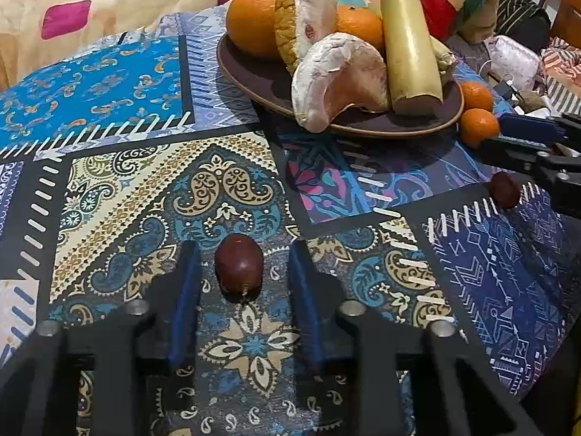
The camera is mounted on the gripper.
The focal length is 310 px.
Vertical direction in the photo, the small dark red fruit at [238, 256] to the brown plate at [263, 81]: up.
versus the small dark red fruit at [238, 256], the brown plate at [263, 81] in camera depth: farther
